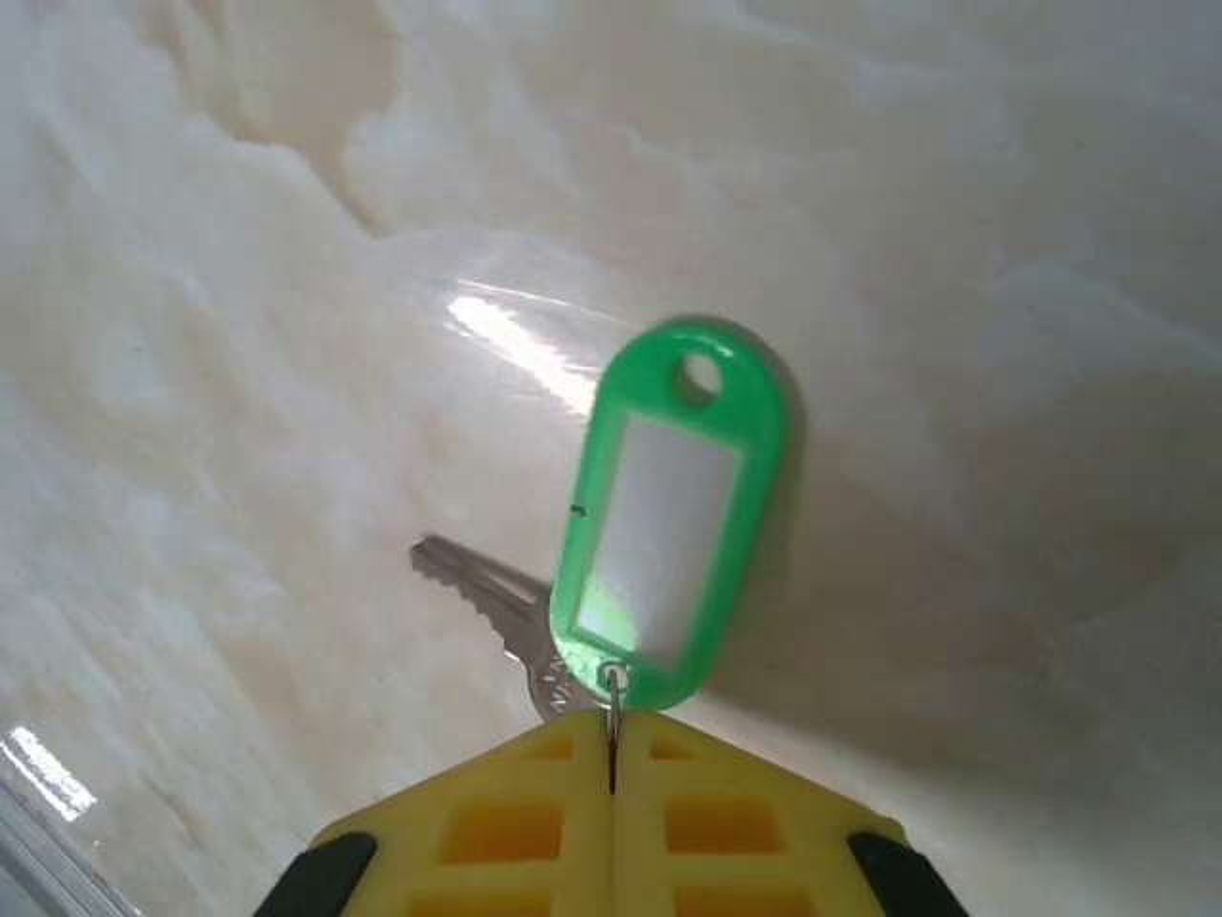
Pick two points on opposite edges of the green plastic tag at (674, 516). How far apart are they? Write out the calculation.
Actual span ≈ 2.3 cm
Edge pixels: (573, 492), (753, 535)
Span in the image = √((753 - 573)² + (535 - 492)²) = 185 px
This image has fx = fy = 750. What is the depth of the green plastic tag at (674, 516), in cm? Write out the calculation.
Depth = focal length × actual span / span in the image = 750 × 2.3 / 185 = 9.3 cm
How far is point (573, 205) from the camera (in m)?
0.084
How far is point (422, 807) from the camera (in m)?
0.069
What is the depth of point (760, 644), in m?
0.094
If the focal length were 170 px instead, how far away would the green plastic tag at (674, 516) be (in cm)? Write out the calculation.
Depth = focal length × actual span / span in the image = 170 × 2.3 / 185 = 2.1 cm
